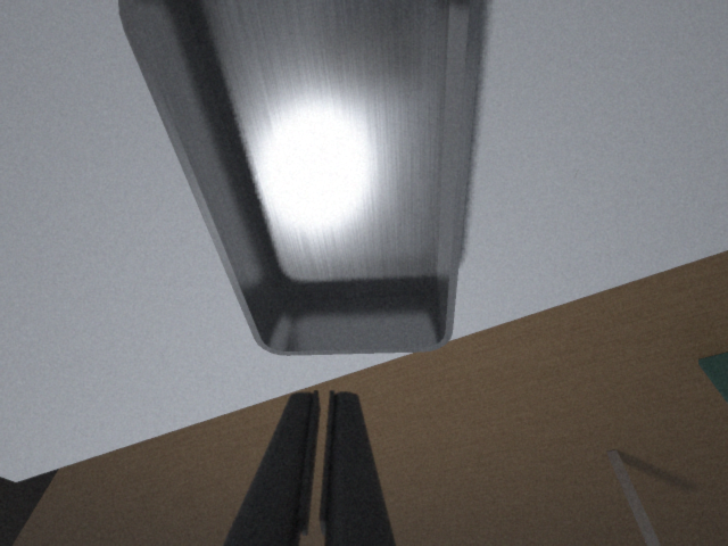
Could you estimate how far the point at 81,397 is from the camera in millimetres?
420

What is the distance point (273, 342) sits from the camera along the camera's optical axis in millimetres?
271

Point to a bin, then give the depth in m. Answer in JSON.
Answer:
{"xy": [323, 157], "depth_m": 0.228}

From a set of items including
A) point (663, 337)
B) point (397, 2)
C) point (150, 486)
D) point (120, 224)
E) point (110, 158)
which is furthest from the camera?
point (150, 486)

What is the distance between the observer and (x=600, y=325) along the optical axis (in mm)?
1204

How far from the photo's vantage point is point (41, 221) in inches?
10.58

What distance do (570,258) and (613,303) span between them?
3.445 ft

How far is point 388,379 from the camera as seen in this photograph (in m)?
1.430

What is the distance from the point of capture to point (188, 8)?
0.182 metres

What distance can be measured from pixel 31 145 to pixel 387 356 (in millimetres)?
296

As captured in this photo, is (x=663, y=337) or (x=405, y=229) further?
(x=663, y=337)

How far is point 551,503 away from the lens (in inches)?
84.90

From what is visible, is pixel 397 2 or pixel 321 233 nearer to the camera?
pixel 397 2

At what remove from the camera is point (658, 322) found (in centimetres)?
118.5

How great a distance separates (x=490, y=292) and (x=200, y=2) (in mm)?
253

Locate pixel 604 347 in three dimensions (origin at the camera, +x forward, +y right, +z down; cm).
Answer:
(127.0, 79.1, 24.5)

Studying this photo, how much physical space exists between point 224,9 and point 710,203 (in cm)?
30.0

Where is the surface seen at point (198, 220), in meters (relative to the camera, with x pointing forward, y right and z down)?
(0.264, -0.113, -0.036)
